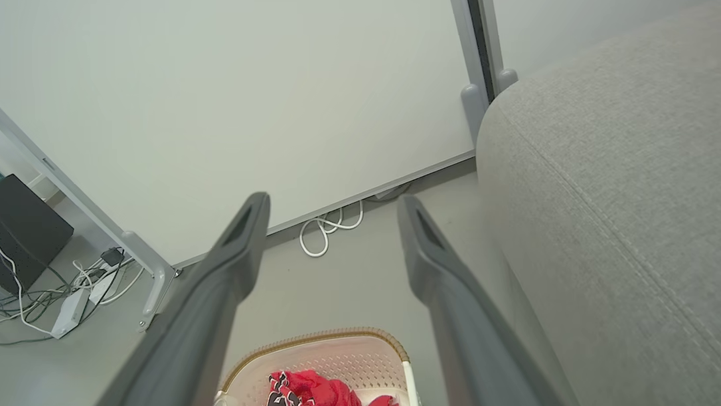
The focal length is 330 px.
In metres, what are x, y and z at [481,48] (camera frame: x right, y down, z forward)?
(0.251, -0.322, 0.672)

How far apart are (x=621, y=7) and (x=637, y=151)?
23.18 inches

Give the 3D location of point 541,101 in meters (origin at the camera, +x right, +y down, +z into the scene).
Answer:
(0.206, -0.116, 0.375)

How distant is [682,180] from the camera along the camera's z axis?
22.7 centimetres

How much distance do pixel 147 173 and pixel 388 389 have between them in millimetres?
715

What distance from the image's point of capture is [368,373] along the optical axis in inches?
20.48

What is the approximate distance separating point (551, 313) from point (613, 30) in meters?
0.65

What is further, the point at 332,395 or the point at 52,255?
the point at 52,255

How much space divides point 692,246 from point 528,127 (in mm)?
198

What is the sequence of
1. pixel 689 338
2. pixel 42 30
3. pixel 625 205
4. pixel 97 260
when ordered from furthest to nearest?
pixel 97 260 → pixel 42 30 → pixel 625 205 → pixel 689 338

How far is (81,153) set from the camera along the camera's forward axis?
0.71 metres

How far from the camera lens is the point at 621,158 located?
0.871 feet

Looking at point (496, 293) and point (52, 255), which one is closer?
point (496, 293)

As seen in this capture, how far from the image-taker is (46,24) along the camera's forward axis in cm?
53.9

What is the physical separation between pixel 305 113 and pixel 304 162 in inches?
4.94

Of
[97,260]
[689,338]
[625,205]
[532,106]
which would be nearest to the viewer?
[689,338]

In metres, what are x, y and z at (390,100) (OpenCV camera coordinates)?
(0.065, -0.226, 0.710)

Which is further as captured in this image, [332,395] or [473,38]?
[473,38]

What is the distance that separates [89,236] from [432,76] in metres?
1.93

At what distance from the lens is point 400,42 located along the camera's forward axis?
0.64 m

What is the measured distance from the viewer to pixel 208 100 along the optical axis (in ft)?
2.18

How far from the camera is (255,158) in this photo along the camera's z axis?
761 millimetres

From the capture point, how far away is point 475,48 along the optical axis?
665 millimetres
